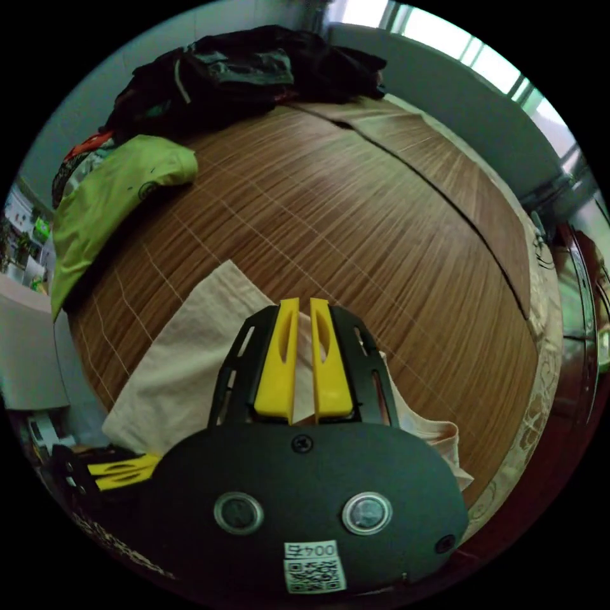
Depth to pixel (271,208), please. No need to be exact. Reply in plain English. Roughly 22 centimetres.
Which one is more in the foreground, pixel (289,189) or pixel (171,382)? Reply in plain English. Closer: pixel (171,382)
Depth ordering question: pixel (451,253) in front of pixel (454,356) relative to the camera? No
